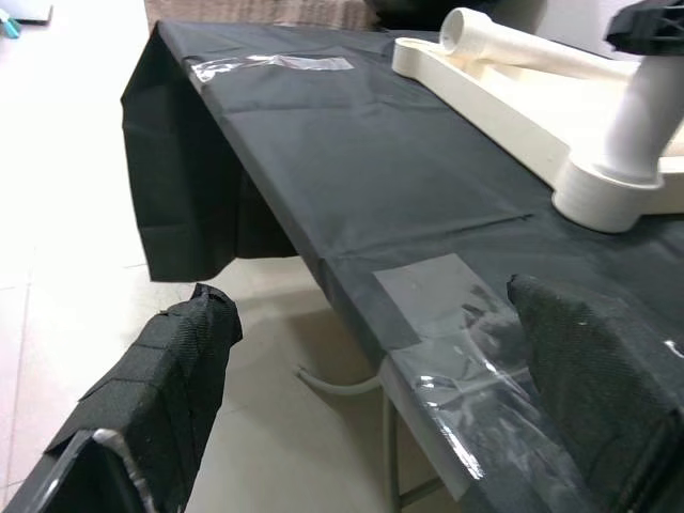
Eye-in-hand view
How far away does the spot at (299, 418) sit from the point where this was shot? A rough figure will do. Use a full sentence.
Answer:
The spot at (299, 418) lies at roughly 33 inches from the camera.
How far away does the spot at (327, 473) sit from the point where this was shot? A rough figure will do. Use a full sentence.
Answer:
The spot at (327, 473) lies at roughly 30 inches from the camera.
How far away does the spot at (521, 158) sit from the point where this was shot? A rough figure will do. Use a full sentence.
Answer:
The spot at (521, 158) lies at roughly 13 inches from the camera.
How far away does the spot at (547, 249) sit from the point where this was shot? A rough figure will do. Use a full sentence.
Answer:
The spot at (547, 249) lies at roughly 10 inches from the camera.
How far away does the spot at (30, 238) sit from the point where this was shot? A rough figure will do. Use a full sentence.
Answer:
The spot at (30, 238) lies at roughly 45 inches from the camera.
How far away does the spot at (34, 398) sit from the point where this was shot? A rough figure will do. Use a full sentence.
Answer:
The spot at (34, 398) lies at roughly 31 inches from the camera.
